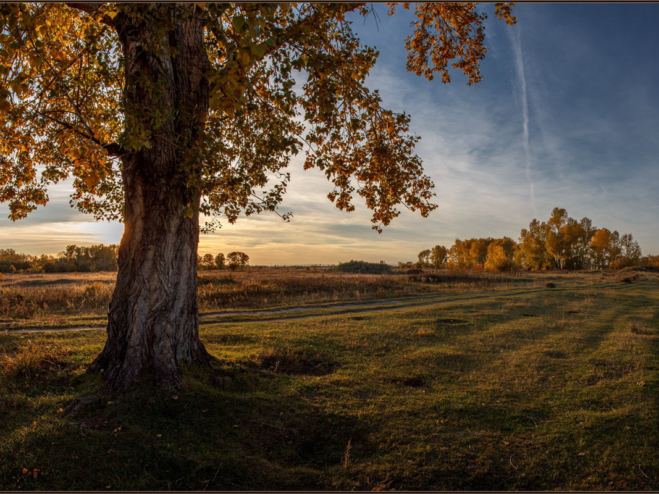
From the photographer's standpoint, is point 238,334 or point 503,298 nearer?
point 238,334

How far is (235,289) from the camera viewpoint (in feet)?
85.3

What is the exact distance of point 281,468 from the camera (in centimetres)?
477

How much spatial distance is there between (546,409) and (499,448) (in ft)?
6.83

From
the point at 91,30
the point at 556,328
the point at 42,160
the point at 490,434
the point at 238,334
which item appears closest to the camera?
the point at 490,434

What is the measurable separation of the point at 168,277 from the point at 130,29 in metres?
4.59

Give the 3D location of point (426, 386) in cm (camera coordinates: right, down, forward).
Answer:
(214, 309, 784)

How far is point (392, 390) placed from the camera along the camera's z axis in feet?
24.7

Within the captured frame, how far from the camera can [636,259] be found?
78282 millimetres

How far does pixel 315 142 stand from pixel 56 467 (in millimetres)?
6853

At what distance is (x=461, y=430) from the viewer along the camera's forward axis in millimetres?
5945

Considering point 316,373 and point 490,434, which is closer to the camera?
point 490,434

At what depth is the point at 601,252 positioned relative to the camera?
77220 mm

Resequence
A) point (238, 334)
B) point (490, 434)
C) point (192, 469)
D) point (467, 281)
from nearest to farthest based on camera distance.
1. point (192, 469)
2. point (490, 434)
3. point (238, 334)
4. point (467, 281)

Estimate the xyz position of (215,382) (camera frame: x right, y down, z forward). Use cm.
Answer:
(-221, 264, 697)

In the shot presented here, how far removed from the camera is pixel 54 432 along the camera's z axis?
16.5 ft

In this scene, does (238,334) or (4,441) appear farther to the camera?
(238,334)

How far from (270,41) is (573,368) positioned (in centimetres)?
1041

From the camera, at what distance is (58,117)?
7428 millimetres

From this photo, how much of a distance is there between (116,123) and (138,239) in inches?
128

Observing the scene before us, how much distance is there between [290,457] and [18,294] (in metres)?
22.9

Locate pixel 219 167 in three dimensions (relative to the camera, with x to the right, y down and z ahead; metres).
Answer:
(-1.96, -1.43, 6.41)

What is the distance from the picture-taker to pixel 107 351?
6968 millimetres
